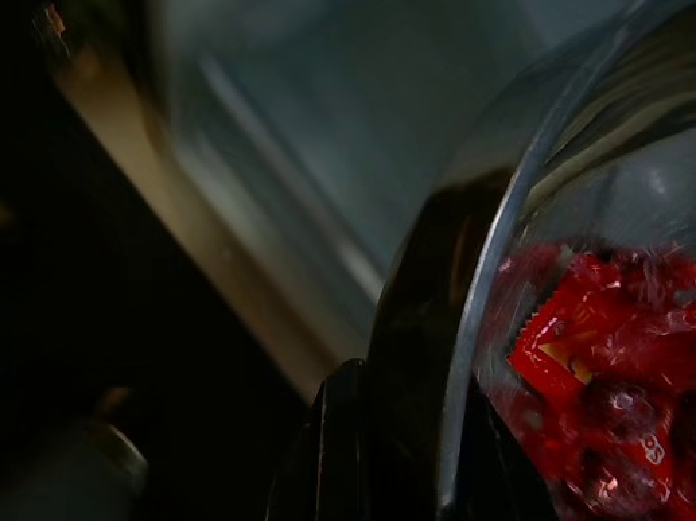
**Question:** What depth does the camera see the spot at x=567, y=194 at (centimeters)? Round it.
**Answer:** 14cm.

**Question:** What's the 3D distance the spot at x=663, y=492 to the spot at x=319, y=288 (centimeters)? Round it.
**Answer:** 37cm.

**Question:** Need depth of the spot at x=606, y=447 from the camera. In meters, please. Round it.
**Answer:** 0.16m.

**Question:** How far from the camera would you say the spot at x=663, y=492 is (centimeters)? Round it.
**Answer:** 16cm.

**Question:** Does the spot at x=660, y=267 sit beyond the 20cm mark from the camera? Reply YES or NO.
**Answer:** NO.

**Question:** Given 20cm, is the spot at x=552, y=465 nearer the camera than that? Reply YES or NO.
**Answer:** YES.

